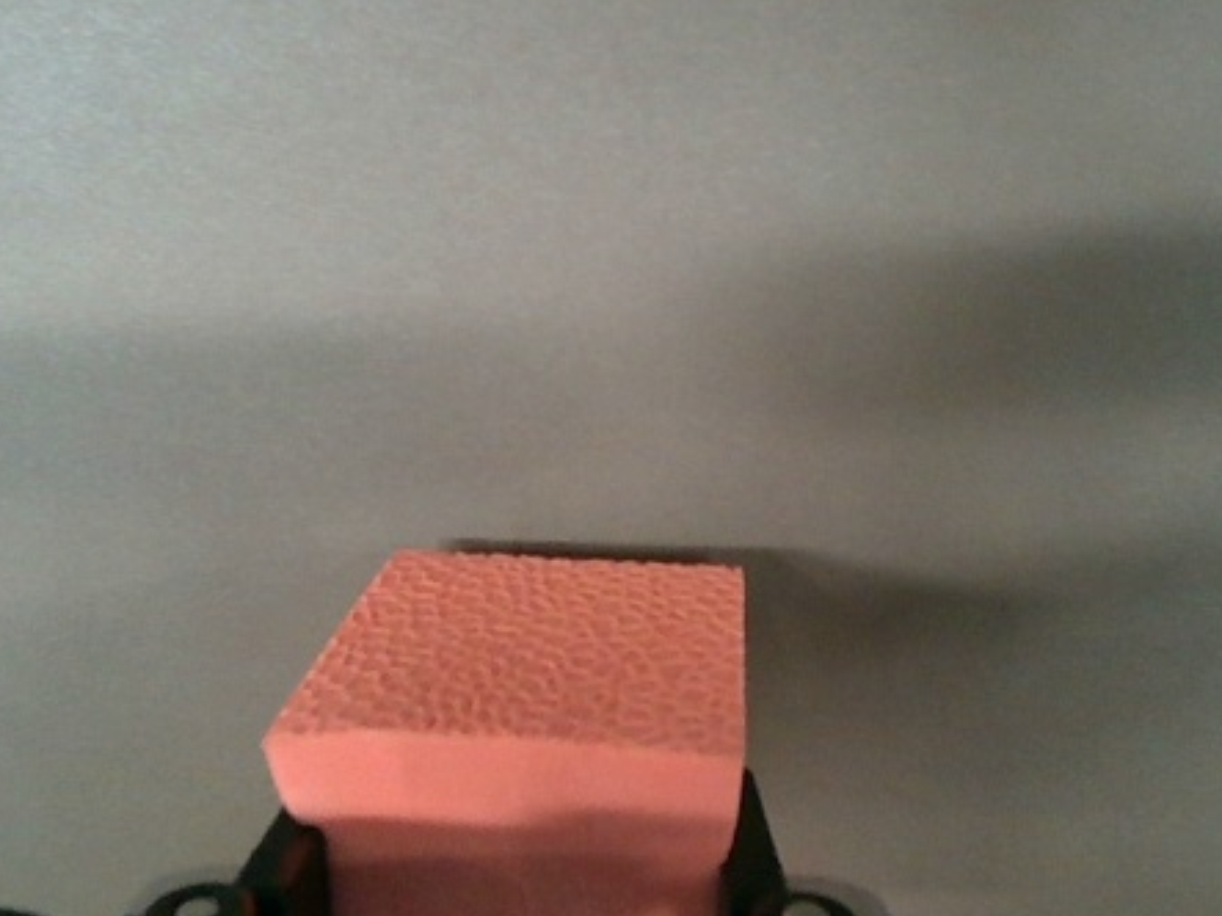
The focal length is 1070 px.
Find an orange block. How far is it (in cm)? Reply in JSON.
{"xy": [511, 743], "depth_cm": 12.7}
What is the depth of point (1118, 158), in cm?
17.1
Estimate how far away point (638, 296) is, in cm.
18.0
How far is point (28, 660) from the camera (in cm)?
20.3
